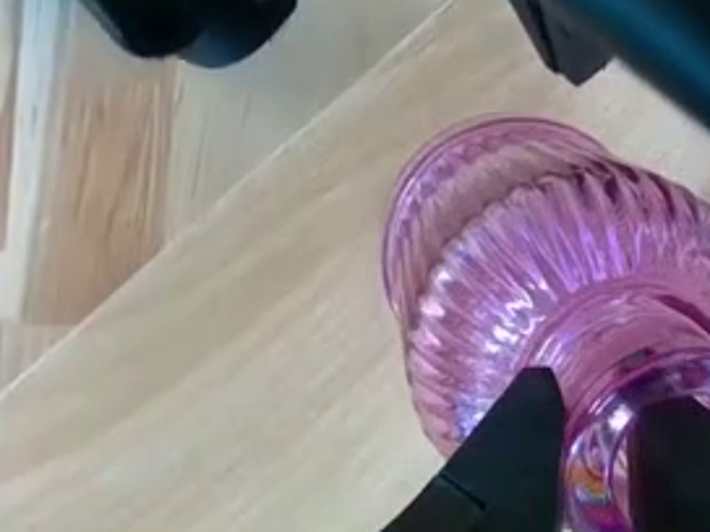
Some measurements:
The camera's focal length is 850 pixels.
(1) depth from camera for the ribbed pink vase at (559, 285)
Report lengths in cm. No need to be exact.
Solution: 12
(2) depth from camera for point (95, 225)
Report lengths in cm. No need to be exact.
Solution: 27
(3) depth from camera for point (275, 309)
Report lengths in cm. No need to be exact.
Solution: 23
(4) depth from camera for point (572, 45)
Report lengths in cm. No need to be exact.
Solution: 17
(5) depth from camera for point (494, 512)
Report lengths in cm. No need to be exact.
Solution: 7
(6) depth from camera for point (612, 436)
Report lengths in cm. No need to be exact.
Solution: 10
